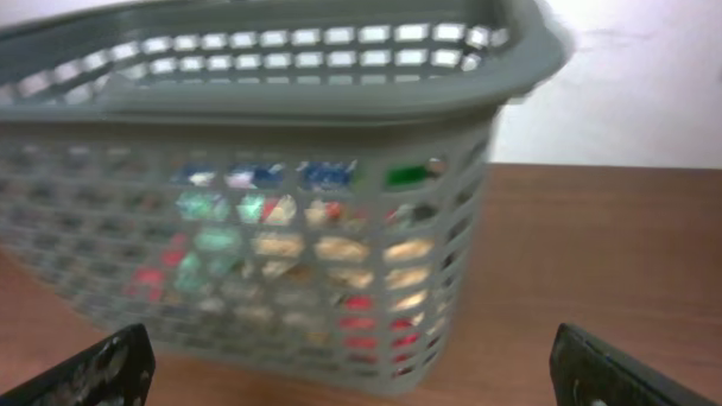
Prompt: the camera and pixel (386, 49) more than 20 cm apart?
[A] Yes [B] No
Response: A

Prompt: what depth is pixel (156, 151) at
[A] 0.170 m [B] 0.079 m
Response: A

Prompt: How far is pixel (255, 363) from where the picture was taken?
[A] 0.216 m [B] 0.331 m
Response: B

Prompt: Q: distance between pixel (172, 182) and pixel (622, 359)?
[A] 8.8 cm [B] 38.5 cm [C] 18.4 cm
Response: C

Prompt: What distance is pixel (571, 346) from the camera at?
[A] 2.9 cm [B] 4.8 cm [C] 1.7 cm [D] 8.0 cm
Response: D

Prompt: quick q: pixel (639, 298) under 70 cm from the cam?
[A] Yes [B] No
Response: A

